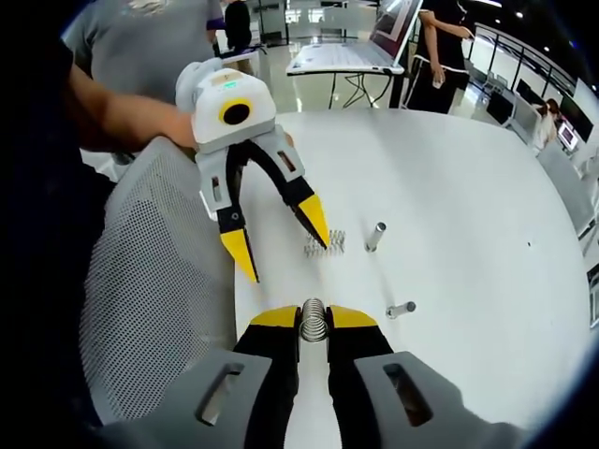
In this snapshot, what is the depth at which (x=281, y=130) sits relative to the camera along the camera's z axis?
18.2 centimetres

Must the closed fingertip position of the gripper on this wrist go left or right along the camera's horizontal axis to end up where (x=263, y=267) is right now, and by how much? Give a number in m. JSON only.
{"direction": "left", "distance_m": 0.063}

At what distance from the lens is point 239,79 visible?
114 mm

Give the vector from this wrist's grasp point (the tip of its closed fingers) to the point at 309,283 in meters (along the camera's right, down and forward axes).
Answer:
(-0.001, 0.016, 0.117)

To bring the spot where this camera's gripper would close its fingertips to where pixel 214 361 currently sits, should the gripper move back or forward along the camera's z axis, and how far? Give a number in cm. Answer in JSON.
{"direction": "back", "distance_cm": 7.4}

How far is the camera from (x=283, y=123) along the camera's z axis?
17.70 inches

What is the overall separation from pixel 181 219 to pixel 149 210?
47 millimetres

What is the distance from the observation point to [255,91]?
4.72 inches

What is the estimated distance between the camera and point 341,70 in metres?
0.332

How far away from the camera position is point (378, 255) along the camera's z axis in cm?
25.6

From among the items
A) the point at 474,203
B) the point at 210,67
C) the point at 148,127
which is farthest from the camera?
the point at 474,203

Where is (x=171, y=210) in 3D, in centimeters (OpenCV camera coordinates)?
(-16.6, -1.4, 20.3)

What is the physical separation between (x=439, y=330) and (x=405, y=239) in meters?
0.142

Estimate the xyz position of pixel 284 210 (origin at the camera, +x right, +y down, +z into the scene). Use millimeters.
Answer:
(-34, -19, 305)

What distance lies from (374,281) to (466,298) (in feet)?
0.503

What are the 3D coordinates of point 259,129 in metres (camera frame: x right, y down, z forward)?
(-0.043, -0.084, 0.163)

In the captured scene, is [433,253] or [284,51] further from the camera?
[284,51]

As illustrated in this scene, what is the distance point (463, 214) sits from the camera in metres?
0.279

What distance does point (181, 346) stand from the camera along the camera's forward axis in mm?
162

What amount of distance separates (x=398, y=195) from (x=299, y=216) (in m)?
0.210

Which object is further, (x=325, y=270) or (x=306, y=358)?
(x=325, y=270)

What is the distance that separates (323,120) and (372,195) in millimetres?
259

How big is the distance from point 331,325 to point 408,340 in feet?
0.599

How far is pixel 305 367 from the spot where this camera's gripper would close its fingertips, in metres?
0.122

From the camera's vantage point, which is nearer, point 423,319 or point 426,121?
point 423,319

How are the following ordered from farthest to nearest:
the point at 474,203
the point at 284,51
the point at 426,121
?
1. the point at 284,51
2. the point at 426,121
3. the point at 474,203

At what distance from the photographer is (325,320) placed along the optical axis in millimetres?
102
